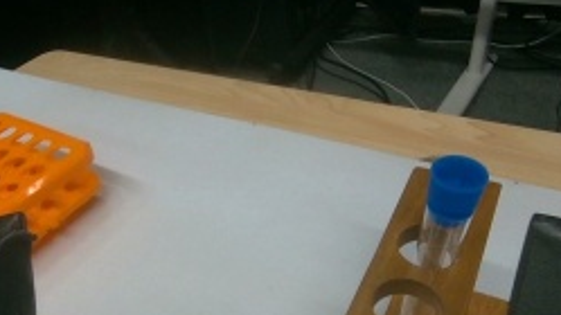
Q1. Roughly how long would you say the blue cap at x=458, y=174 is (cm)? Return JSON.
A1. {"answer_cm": 2.1}

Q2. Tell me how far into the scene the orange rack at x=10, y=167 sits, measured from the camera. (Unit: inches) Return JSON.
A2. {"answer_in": 13.7}

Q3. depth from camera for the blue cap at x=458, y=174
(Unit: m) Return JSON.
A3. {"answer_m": 0.147}

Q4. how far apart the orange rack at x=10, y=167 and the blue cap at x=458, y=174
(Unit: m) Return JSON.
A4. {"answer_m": 0.299}

